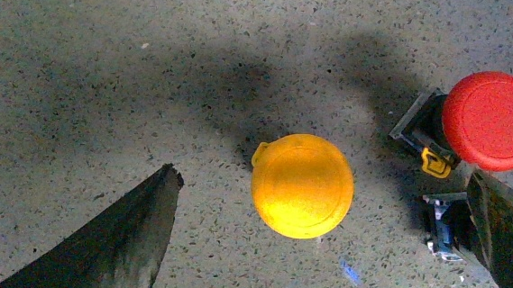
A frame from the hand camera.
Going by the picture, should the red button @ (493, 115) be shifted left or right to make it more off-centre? right
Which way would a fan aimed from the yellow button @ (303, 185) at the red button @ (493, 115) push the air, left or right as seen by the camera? right
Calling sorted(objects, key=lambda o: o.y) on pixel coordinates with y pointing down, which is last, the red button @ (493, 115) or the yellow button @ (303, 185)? the yellow button
